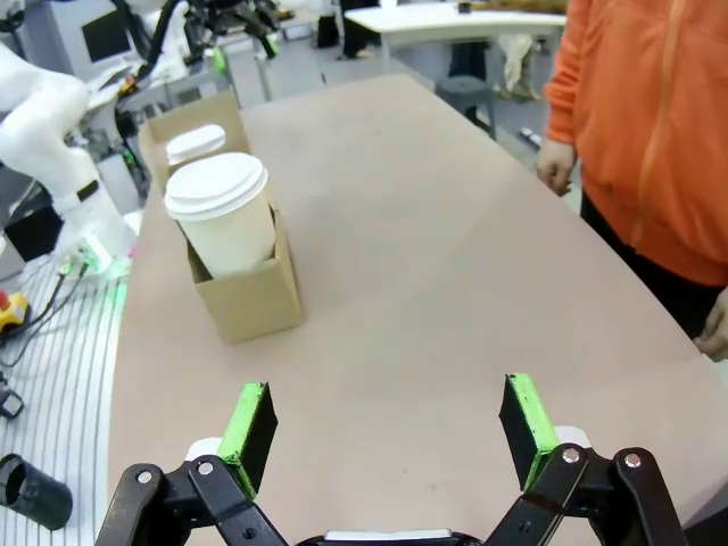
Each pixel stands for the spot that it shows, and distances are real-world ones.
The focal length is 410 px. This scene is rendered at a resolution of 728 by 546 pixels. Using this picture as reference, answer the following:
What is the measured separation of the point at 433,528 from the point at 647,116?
46.0 cm

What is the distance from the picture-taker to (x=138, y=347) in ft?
1.405

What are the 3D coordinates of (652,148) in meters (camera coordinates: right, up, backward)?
(0.319, 0.149, -0.363)

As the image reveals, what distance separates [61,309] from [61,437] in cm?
32.2

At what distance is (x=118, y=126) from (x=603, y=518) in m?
2.522

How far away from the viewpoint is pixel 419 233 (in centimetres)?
49.8

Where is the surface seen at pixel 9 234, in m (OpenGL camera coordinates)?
(-1.957, 0.263, -1.661)

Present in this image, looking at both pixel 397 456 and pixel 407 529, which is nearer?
pixel 407 529

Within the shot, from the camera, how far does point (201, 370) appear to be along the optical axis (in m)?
0.397

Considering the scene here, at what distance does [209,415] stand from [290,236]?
0.256m

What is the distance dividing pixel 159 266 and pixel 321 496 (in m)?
0.389

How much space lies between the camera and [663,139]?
0.346 m

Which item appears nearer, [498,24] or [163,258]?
[163,258]

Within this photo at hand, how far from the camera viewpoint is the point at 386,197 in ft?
1.838

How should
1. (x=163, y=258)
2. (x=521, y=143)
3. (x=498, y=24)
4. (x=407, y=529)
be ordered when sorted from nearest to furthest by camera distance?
(x=407, y=529) < (x=163, y=258) < (x=498, y=24) < (x=521, y=143)

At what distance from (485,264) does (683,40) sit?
1.115 feet

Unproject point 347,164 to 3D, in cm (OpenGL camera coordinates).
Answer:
(-2.8, 18.8, -63.9)

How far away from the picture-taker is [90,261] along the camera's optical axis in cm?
73.9

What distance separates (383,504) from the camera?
28.7 centimetres

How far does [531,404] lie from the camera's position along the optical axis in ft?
0.370

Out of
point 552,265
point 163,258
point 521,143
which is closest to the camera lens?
point 552,265

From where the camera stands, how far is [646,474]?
0.243 feet

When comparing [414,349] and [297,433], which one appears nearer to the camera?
[297,433]
